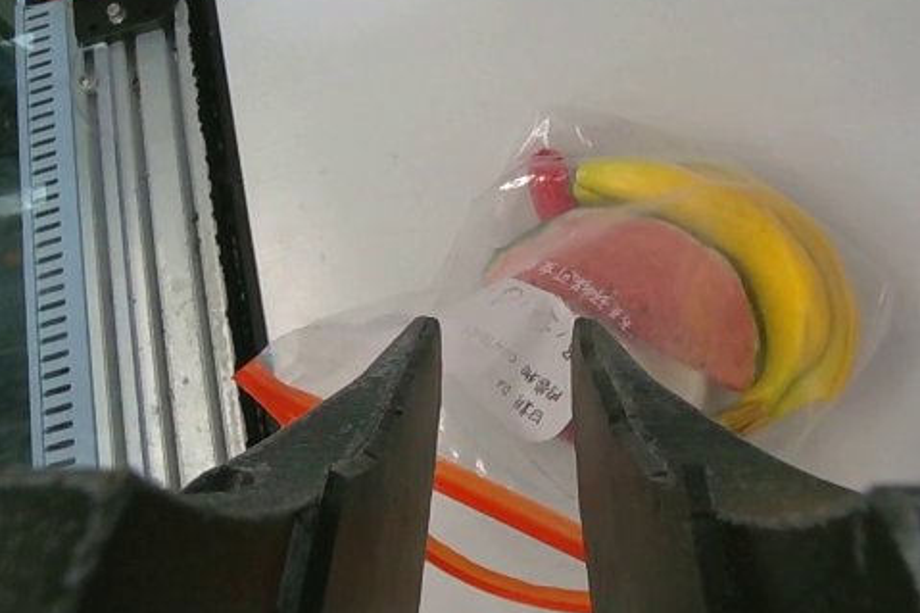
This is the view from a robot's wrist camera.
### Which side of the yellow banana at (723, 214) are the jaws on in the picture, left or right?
Left.

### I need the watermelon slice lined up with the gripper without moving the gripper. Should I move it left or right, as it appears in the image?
Left.

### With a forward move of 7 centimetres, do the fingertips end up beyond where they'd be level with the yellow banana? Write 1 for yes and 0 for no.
0

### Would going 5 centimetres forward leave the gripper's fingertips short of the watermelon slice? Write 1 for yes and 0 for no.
1

